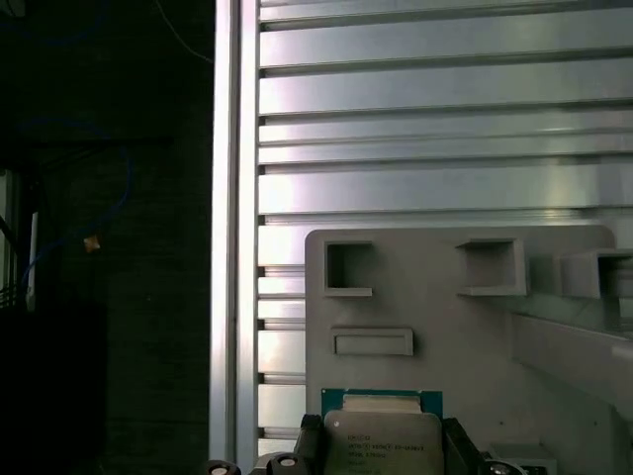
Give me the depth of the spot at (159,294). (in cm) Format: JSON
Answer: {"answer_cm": 125.3}
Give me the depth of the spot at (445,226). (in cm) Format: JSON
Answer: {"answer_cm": 29.1}
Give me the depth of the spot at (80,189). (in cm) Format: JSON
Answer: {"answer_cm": 128.5}
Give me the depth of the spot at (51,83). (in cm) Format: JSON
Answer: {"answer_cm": 131.7}
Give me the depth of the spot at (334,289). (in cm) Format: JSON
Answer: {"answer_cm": 27.3}
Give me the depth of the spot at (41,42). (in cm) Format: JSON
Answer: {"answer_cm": 133.2}
